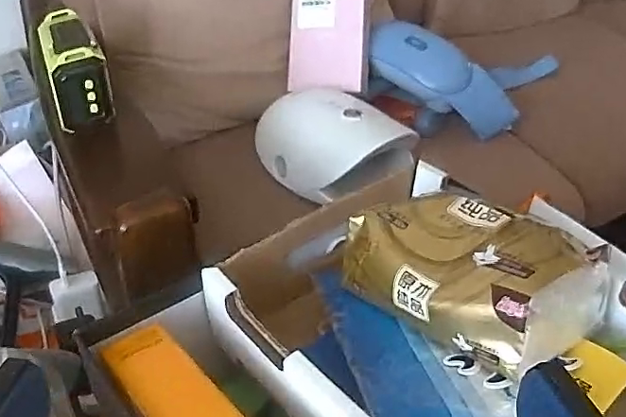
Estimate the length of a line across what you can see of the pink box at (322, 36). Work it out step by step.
Actual size ≈ 11.4 cm
Edge pixels: (290, 36), (365, 36)
Size in pixels = 365 − 290 = 75 px
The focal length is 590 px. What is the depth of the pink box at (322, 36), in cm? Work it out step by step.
Depth = focal length × actual size / size in pixels = 590 × 11.4 / 75 = 89.7 cm
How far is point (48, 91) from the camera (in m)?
0.671
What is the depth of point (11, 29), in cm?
102.1
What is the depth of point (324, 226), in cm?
37.7
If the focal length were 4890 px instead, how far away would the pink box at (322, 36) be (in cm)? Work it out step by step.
Depth = focal length × actual size / size in pixels = 4890 × 11.4 / 75 = 743.3 cm
